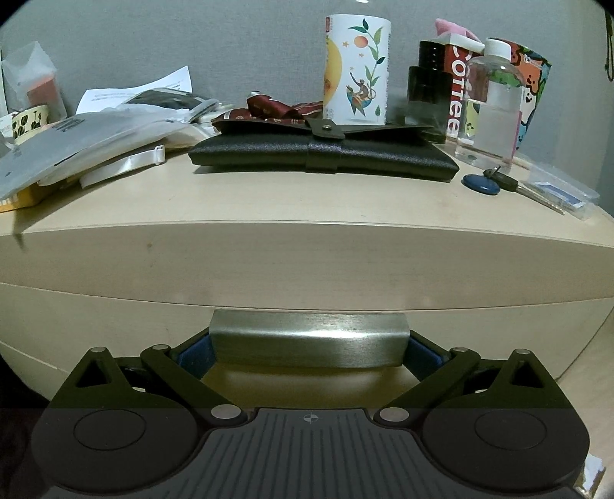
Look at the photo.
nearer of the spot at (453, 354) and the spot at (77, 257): the spot at (453, 354)
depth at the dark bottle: 0.24m
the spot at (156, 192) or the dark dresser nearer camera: dark dresser not found
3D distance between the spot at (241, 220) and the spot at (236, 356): 0.06m
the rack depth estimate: rack not found
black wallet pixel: (322, 154)
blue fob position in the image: (495, 184)
